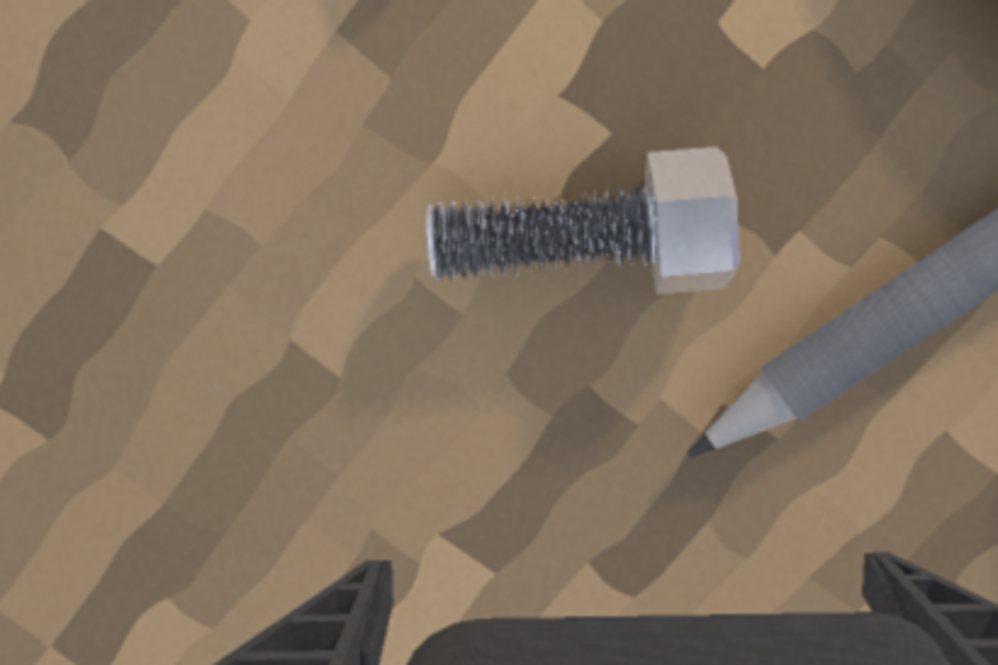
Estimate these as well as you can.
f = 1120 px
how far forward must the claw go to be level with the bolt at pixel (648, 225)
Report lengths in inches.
about 4.0 inches
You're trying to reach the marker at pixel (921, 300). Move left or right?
right
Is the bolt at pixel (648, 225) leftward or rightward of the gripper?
right
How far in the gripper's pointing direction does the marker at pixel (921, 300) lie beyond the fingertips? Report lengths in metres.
about 0.109 metres
